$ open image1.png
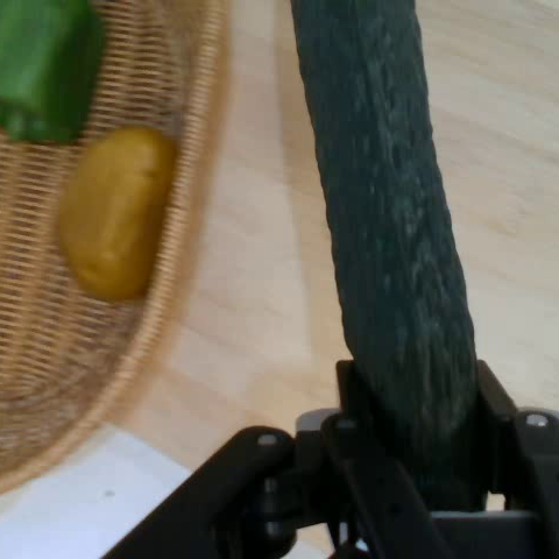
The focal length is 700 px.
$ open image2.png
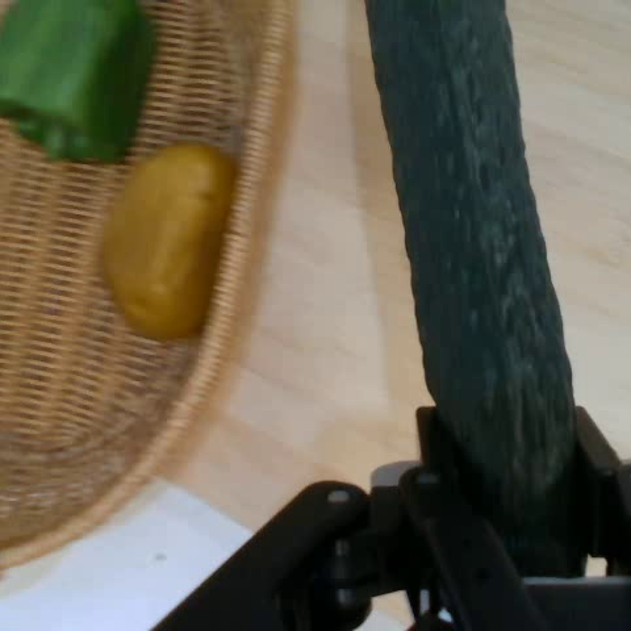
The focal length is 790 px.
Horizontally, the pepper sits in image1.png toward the left.
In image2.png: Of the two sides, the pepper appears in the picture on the left.
